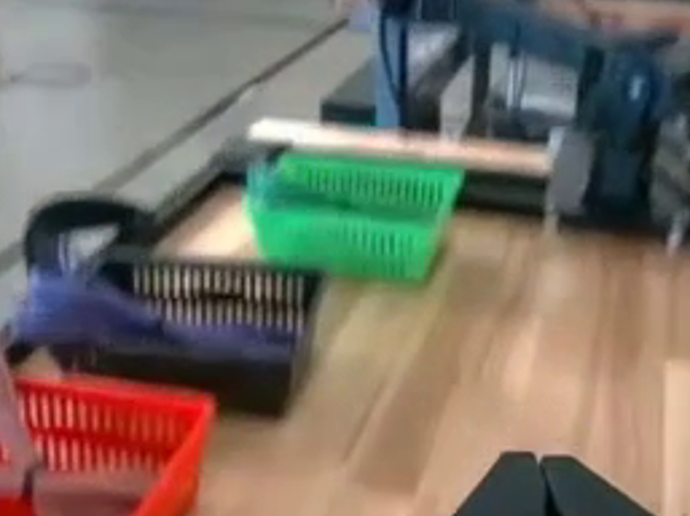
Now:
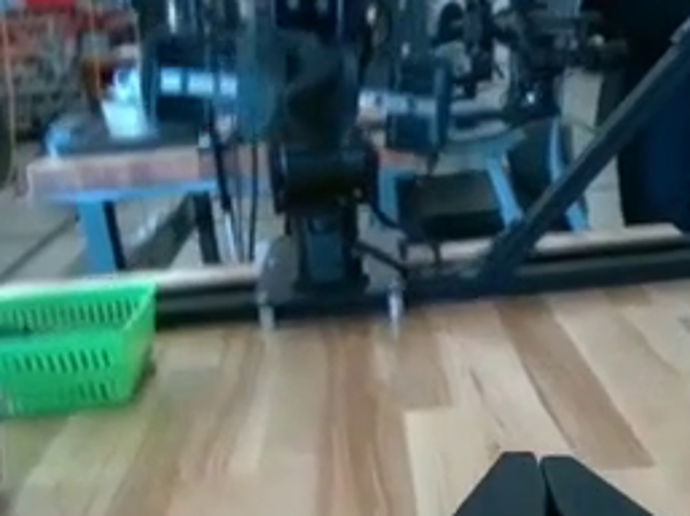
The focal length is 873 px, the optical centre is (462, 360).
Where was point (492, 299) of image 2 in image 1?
out of view
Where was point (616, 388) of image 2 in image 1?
out of view
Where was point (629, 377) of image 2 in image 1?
out of view
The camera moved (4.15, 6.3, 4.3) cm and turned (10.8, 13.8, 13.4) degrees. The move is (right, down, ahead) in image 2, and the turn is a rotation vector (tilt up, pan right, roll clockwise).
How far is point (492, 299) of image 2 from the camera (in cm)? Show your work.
In image 1: out of view, so can't triangulate
Estimated depth: about 76.2 cm
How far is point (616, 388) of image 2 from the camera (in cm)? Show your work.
In image 1: out of view, so can't triangulate
Estimated depth: about 57.8 cm
